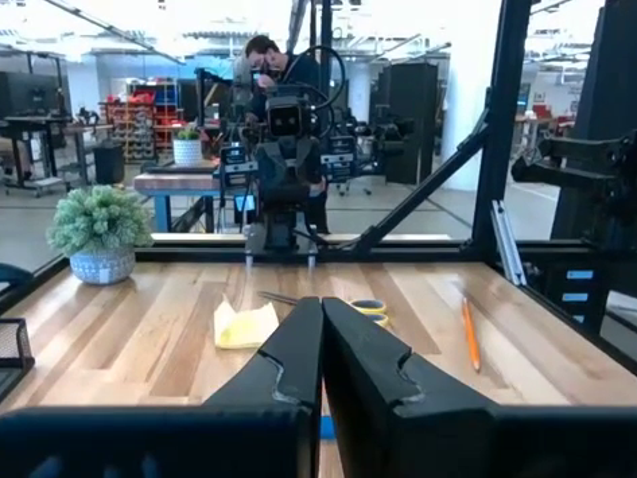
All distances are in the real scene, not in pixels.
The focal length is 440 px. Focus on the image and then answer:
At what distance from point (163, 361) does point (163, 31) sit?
5.16 meters

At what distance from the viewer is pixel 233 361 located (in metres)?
0.47

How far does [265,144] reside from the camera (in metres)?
0.70

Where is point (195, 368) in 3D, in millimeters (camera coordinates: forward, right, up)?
(455, -131, -138)

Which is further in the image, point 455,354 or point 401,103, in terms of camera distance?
point 401,103

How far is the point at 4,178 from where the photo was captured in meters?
4.92

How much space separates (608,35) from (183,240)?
298.4 cm

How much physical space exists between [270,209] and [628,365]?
543mm

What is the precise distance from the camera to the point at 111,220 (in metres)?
0.63

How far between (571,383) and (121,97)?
5.45 meters

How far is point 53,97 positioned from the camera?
15.887 ft

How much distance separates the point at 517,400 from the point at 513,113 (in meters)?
0.50

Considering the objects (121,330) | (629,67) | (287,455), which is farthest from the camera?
(629,67)

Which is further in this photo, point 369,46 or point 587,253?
point 369,46

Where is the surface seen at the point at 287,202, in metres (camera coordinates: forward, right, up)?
(0.760, -0.055, 0.063)

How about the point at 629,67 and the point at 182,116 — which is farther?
the point at 182,116

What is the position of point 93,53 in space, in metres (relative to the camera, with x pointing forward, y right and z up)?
(4.775, -2.556, 2.111)

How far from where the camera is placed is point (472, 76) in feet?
16.08

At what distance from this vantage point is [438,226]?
4.02 m

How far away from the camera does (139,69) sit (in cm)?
494.7

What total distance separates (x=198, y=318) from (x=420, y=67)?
466.1 centimetres

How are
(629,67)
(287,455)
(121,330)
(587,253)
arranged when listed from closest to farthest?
(287,455) < (121,330) < (587,253) < (629,67)

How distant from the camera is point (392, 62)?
4.70 metres
